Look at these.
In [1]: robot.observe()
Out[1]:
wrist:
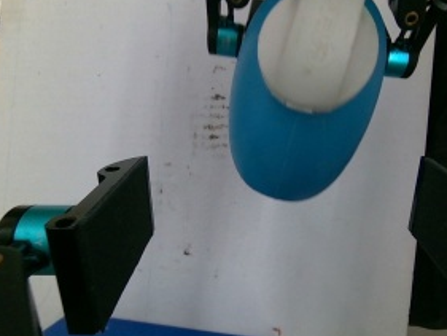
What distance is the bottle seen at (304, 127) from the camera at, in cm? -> 9.4 centimeters
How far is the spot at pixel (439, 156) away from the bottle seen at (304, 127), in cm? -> 34.5 centimeters
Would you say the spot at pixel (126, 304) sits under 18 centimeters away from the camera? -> no
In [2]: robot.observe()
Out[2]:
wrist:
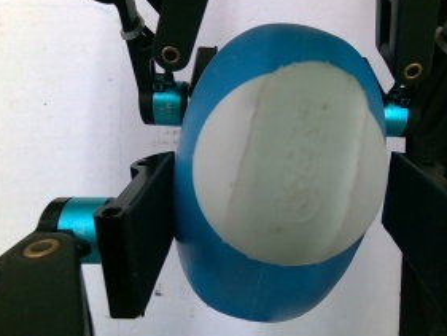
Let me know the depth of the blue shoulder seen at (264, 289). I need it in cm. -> 9.8 centimeters
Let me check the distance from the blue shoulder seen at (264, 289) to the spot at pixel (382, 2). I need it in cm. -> 9.2 centimeters
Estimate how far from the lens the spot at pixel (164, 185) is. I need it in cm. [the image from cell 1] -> 40.5 centimeters
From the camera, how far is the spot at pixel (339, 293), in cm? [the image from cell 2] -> 35.8 centimeters
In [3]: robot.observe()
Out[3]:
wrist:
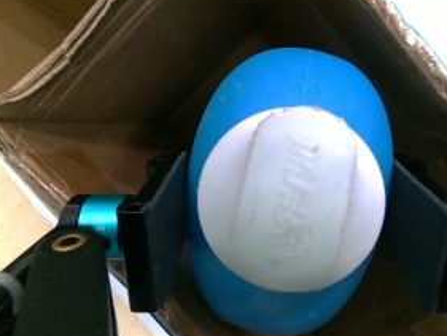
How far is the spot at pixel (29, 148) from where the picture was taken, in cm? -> 10.4 centimeters
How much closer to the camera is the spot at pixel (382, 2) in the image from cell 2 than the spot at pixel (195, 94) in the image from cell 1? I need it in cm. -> 29.9 centimeters
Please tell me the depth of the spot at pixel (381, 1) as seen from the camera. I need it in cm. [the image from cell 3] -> 7.9 centimeters
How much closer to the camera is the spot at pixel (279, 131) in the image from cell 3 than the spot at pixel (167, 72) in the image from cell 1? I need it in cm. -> 33.3 centimeters
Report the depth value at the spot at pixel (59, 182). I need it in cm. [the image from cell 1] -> 42.0 centimeters
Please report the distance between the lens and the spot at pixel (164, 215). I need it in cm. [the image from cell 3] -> 8.4 centimeters
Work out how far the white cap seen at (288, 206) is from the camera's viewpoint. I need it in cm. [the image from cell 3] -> 7.3 centimeters
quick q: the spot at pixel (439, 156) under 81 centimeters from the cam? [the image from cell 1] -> yes
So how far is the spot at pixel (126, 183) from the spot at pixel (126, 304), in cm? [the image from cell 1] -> 36.5 centimeters
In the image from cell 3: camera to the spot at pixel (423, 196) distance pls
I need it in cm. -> 7.8 centimeters
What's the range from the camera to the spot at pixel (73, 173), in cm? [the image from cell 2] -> 37.2 centimeters
